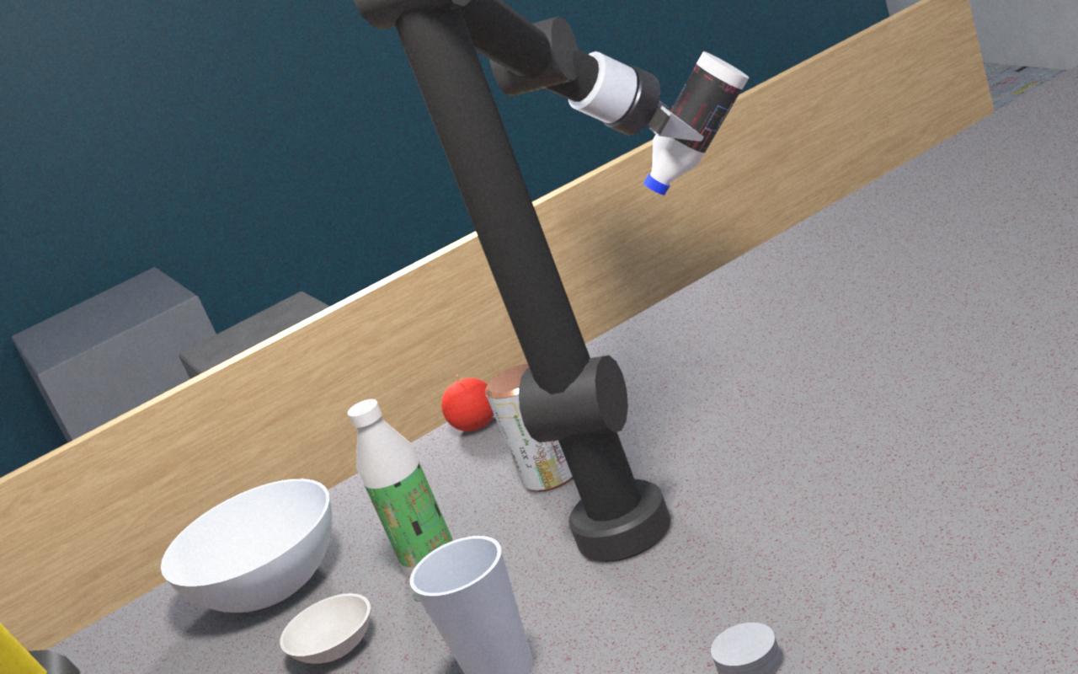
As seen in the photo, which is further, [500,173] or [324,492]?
[324,492]

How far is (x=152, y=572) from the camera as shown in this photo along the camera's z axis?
1.873 metres

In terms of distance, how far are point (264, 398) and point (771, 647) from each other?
0.974 metres

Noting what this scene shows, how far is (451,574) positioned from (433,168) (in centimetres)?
354.6

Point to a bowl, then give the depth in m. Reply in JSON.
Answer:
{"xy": [251, 544], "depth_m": 1.569}

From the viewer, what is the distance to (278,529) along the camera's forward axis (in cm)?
157.2

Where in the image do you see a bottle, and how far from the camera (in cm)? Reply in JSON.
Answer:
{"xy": [397, 488], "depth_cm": 138.1}

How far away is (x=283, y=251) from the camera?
4.554 metres

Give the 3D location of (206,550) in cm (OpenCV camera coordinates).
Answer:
(-36.1, 23.2, 155.0)

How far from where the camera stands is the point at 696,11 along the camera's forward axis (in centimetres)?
492.8

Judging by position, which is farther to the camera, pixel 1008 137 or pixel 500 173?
pixel 1008 137

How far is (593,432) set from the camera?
4.223 feet

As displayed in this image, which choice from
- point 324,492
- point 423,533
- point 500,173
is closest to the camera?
point 500,173

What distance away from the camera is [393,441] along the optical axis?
137.9cm

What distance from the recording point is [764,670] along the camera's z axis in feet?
3.620

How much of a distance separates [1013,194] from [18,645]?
1.248 meters

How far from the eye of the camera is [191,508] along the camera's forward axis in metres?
1.881

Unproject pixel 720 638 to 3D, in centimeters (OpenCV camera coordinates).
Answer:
(14.5, 24.0, 113.8)

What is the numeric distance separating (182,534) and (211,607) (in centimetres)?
12.1
